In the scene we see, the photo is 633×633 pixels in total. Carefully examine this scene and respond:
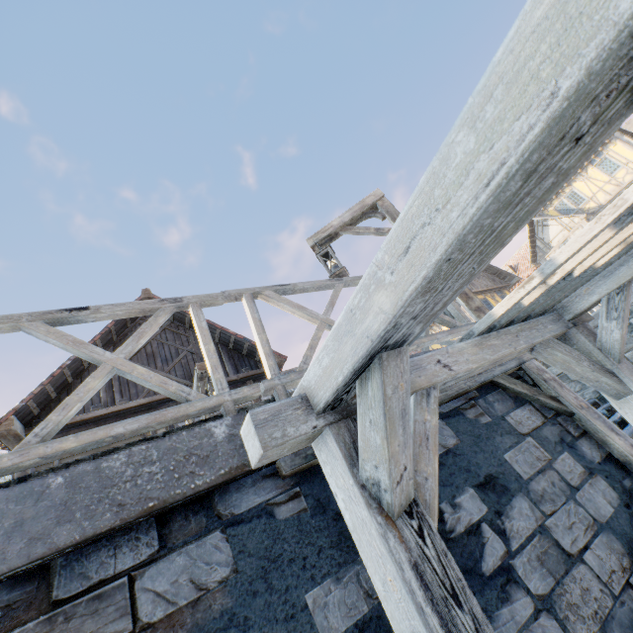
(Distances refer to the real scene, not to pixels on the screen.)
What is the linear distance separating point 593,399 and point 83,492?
915 cm

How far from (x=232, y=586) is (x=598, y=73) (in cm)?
236

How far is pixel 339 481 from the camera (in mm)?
1487

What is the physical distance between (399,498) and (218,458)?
1.14 metres

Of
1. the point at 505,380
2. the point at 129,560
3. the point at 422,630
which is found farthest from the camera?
the point at 505,380

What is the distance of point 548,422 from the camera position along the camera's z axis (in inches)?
126

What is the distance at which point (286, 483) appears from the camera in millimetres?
2146

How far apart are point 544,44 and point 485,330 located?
2.00 metres

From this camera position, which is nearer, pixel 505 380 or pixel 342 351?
pixel 342 351

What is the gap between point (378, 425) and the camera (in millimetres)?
1269

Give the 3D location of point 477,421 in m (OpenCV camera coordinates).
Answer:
(1.51, 0.99, 2.98)

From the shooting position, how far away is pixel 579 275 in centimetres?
223

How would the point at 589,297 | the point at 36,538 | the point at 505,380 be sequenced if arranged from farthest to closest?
the point at 505,380
the point at 589,297
the point at 36,538

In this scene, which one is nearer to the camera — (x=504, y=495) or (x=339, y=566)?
(x=339, y=566)

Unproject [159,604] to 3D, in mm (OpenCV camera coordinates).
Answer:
(-776, 1428, 1567)

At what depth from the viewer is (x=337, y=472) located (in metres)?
1.49

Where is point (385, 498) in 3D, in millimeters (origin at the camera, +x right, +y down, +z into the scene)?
(288, 766, 1328)

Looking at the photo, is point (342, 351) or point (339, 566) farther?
point (339, 566)

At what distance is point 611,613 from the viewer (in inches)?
79.8

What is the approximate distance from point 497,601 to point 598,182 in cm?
2929

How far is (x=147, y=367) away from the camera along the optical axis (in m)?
8.09

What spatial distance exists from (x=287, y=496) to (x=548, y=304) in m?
2.51

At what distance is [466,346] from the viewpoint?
7.31ft
